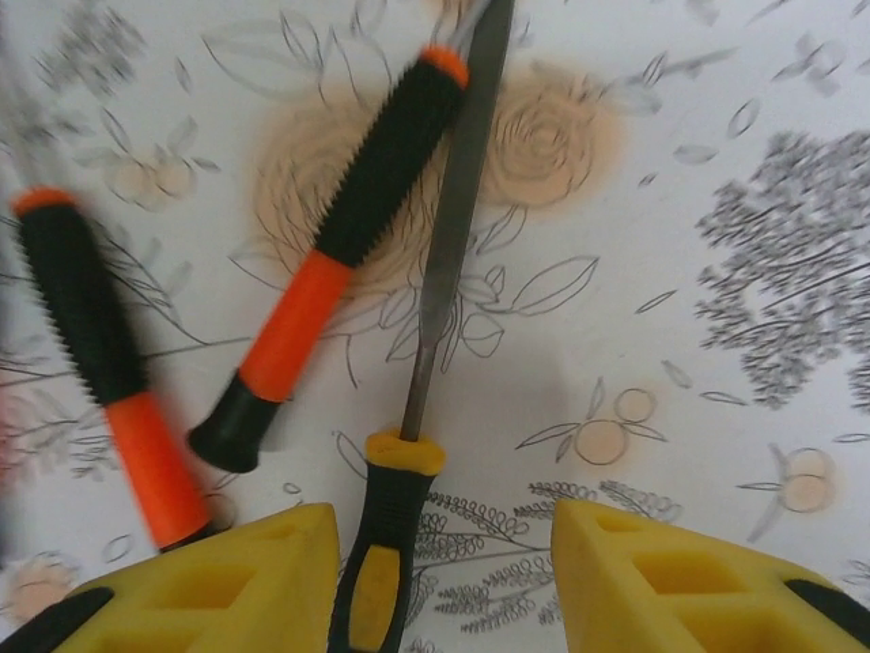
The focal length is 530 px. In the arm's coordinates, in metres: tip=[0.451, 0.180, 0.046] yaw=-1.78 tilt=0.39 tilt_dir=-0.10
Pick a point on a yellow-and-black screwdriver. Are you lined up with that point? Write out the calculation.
Yellow-and-black screwdriver: pixel (388, 544)
Where the gripper would land: (449, 477)
Offset right in the image ~ -0.013 m
Offset up in the image ~ -0.011 m
Image right, in the arm's axes = (cos(yaw), sin(yaw)) = (cos(-1.78), sin(-1.78)) = (-0.208, -0.978)
Image up, in the arm's axes = (-sin(yaw), cos(yaw)) = (0.978, -0.208)
Move = offset right * image right + offset up * image up = -0.013 * (-0.208, -0.978) + (-0.011) * (0.978, -0.208) = (-0.008, 0.015) m
Goal = tip + move = (0.451, 0.180) + (-0.008, 0.015) = (0.443, 0.195) m
Distance to move = sqrt((-0.008)**2 + 0.015**2) = 0.017 m
Lined up (within 0.02 m)? 0.017 < 0.02, so yes
